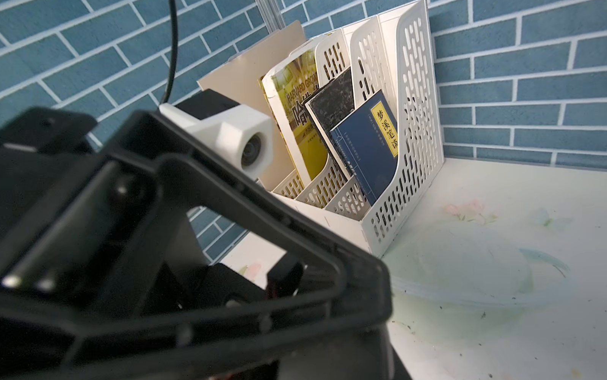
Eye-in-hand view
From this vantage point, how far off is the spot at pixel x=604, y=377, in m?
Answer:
0.214 m
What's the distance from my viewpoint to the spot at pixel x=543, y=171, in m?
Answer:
0.407 m
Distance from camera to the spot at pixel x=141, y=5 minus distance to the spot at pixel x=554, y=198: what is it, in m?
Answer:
0.148 m
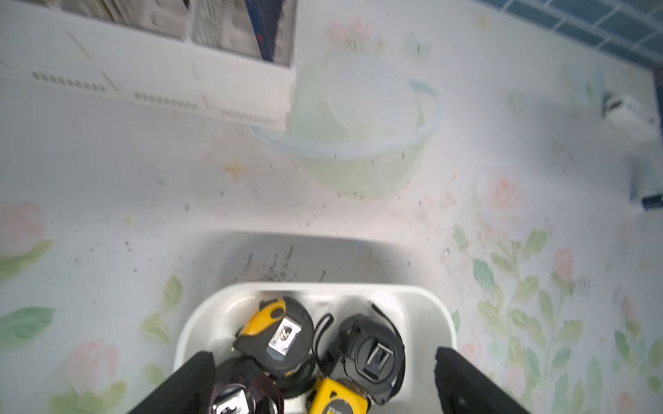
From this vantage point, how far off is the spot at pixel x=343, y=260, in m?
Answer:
0.277 m
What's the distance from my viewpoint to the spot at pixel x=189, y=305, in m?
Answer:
0.231 m
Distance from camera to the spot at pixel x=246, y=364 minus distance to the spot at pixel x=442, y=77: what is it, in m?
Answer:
-0.143 m
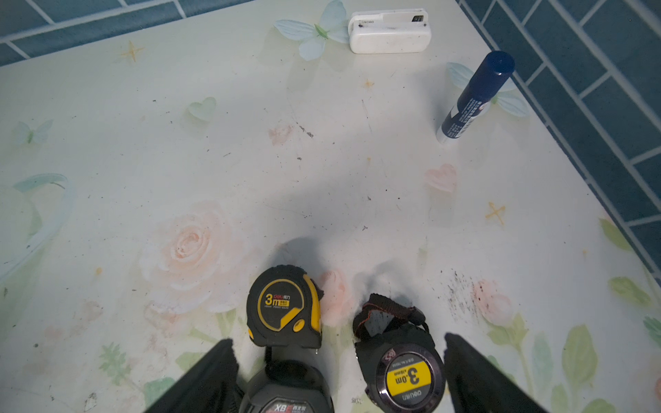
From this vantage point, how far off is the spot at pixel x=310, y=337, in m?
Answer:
0.189 m
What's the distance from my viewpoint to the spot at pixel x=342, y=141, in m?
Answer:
0.281 m
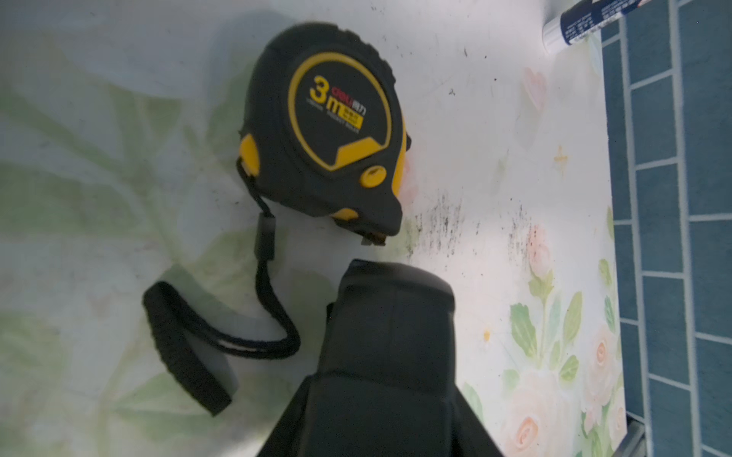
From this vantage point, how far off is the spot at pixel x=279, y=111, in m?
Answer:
0.080 m
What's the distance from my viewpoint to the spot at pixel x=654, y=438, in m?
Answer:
0.335 m
